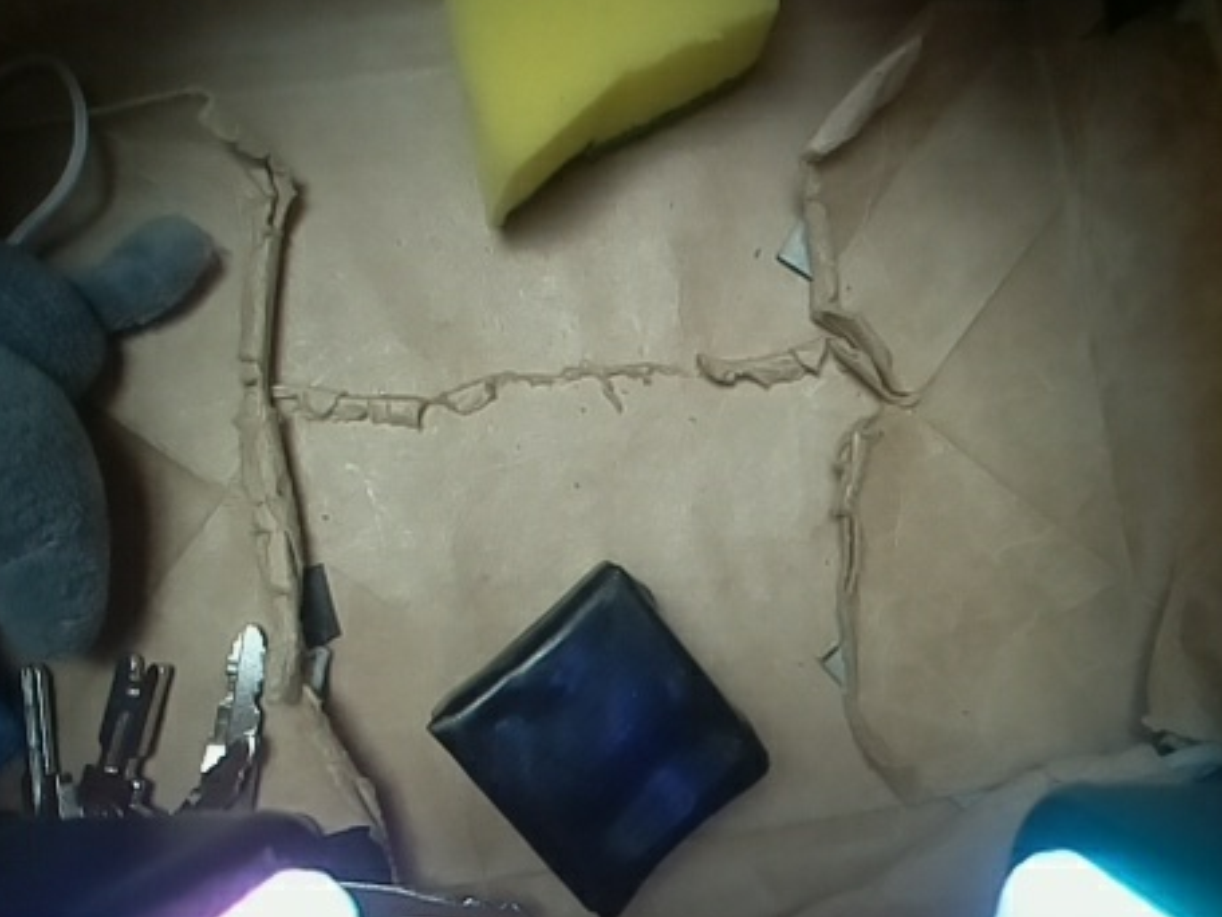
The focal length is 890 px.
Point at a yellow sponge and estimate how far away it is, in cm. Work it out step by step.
Location: (598, 17)
Edges: (461, 68), (777, 7)
Apparent size = √((777 − 461)² + (68 − 7)²) = 322 px
True size ≈ 5.1 cm
Depth = focal length × true size ÷ apparent size = 890 × 5.1 ÷ 322 = 14.1 cm
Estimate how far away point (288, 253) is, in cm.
15.8
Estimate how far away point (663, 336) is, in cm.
16.5
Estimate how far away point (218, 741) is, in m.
0.157
